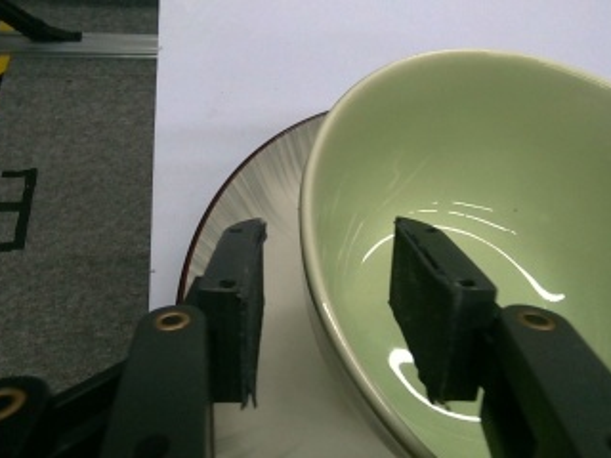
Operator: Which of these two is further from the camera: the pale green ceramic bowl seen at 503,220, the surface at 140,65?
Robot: The surface at 140,65 is the farther one.
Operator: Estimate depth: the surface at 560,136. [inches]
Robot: Roughly 5.4in from the viewpoint.
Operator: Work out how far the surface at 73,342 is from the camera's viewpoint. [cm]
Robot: Estimated at 74.2cm.
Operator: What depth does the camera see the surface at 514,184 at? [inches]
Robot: The surface at 514,184 sits about 5.7in away.
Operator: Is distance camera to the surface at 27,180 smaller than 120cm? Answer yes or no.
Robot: Yes.
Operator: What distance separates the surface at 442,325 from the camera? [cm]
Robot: Depth: 7.4cm.
